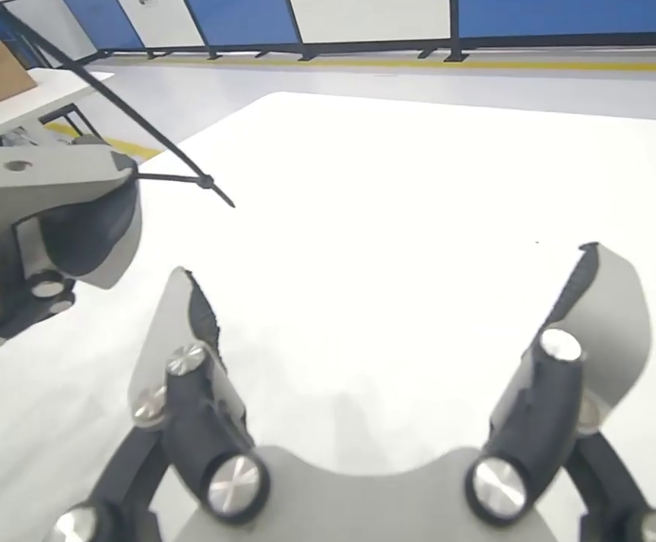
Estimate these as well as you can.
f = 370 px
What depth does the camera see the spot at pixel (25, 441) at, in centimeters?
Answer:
about 26.9 centimeters
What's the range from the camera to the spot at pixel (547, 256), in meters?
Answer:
about 0.237 meters
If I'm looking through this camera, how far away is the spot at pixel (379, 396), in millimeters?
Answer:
about 212 millimeters
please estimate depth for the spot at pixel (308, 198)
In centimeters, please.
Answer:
about 37.4 centimeters
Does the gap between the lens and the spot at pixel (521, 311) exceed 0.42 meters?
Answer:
no
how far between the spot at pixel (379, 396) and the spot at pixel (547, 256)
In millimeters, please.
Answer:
about 161 millimeters
